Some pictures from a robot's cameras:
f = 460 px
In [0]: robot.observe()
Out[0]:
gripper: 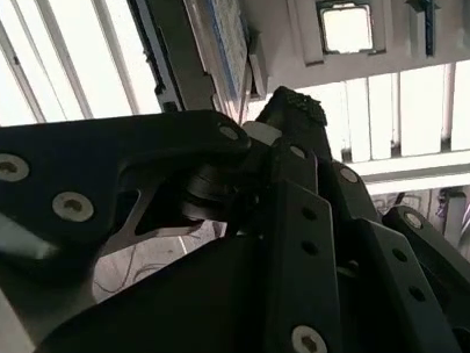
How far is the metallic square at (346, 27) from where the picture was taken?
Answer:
11.6 in.
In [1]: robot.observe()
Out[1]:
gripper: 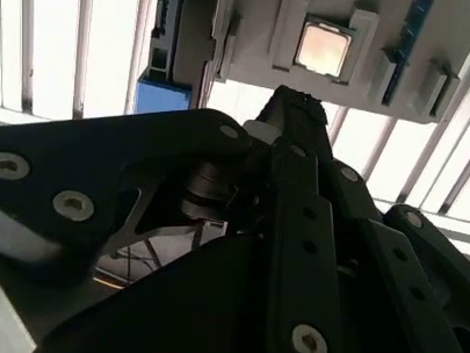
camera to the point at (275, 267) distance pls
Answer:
3.0 in.
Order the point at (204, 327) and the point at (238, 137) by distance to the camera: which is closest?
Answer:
The point at (204, 327).
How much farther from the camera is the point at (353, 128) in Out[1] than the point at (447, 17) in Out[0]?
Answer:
2.7 in.
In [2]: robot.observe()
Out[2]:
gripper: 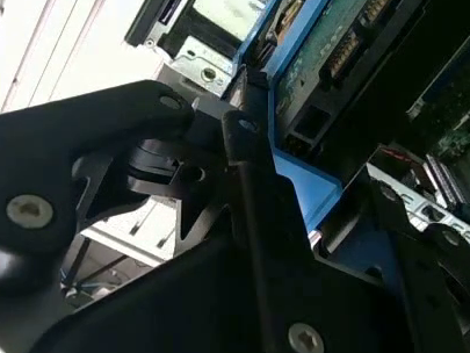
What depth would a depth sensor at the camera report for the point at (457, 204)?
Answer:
15.1 in.
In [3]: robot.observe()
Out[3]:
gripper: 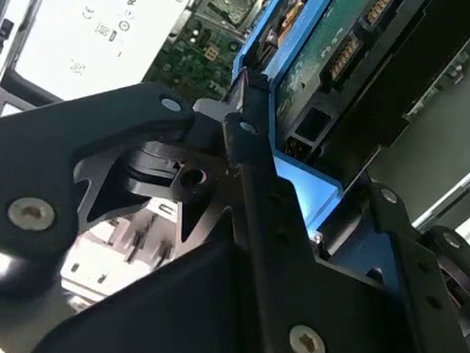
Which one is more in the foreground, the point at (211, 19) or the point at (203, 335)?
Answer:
The point at (203, 335).
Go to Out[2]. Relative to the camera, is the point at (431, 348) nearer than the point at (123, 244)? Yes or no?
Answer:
Yes.
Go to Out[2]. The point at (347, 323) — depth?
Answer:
3.1 in.
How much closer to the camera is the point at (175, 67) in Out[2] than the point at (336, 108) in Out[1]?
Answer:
2.2 in.
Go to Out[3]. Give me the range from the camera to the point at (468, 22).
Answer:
4.2 in.
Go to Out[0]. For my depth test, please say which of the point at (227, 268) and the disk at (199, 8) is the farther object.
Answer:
The disk at (199, 8).
